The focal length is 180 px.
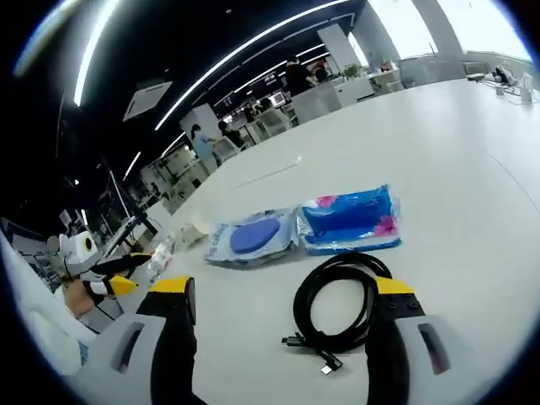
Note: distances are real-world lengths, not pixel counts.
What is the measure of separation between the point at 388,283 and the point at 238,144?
3.36 meters

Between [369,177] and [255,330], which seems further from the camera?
[369,177]

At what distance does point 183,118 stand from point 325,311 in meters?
6.11

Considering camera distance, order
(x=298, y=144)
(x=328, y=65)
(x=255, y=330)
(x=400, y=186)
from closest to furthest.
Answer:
1. (x=255, y=330)
2. (x=400, y=186)
3. (x=298, y=144)
4. (x=328, y=65)

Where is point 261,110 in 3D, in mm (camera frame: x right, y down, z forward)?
(-149, -1537, 2780)

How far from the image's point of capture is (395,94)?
0.64 m

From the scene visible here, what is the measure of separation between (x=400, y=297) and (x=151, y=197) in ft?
19.53

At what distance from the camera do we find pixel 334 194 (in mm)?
316

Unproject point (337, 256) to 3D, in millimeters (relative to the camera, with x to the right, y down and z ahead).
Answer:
(78, 64, 199)

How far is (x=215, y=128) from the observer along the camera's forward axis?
5.30 metres

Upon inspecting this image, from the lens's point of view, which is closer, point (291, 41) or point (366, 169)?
point (366, 169)

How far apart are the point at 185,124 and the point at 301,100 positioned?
4751 mm

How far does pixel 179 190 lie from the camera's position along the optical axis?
4744 millimetres

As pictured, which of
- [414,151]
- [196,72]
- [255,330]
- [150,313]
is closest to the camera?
[150,313]

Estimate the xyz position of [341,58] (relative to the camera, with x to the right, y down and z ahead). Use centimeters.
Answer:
(211.7, -437.0, 393.7)

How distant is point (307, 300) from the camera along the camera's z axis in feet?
0.57

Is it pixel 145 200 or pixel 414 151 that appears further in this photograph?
pixel 145 200

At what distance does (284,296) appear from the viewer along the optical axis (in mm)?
204

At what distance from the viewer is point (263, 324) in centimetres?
18.3

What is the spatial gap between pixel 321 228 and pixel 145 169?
5.93 meters

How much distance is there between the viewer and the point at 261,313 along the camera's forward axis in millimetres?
197

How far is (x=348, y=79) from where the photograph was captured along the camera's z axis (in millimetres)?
2703

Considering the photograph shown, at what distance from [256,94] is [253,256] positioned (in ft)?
11.99
